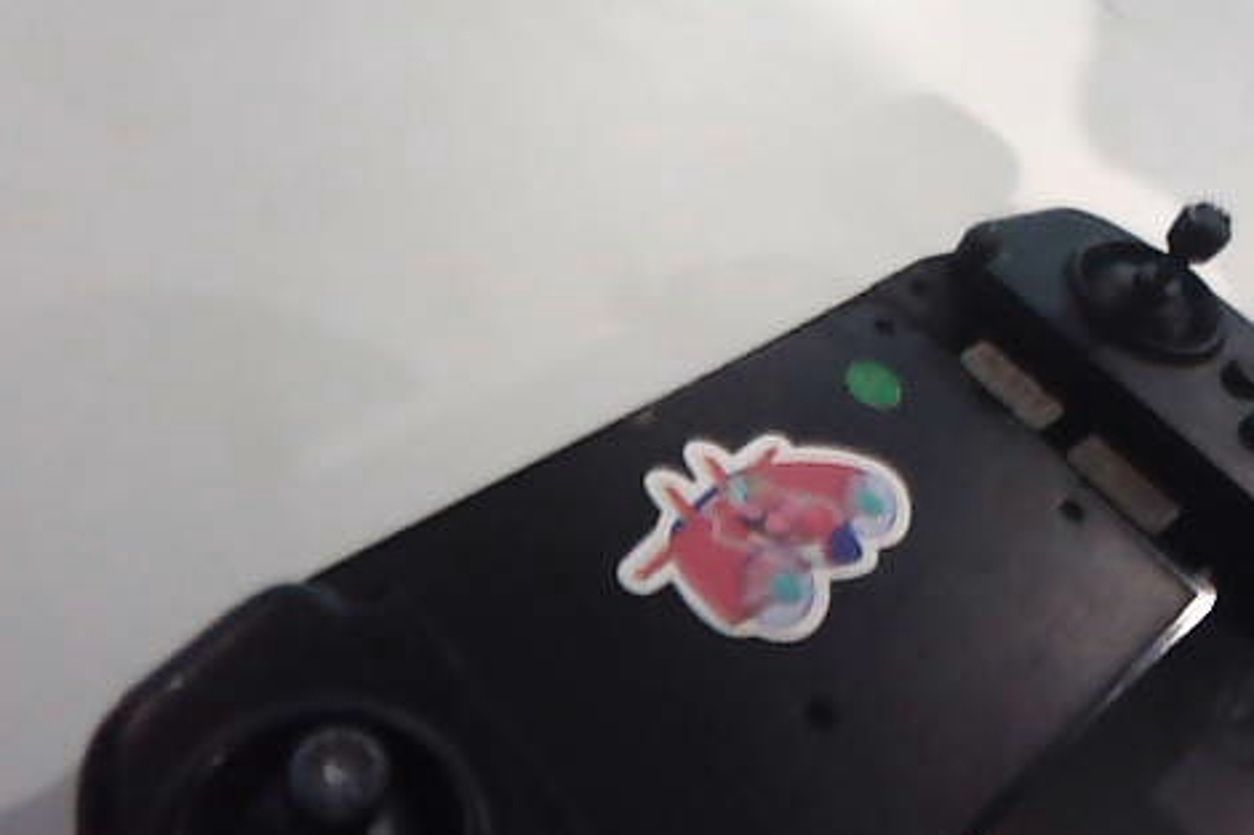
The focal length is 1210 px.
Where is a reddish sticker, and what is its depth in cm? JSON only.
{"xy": [772, 521], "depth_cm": 18.4}
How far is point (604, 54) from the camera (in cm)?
27.9
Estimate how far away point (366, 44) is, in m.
0.254
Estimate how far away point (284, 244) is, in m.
0.218
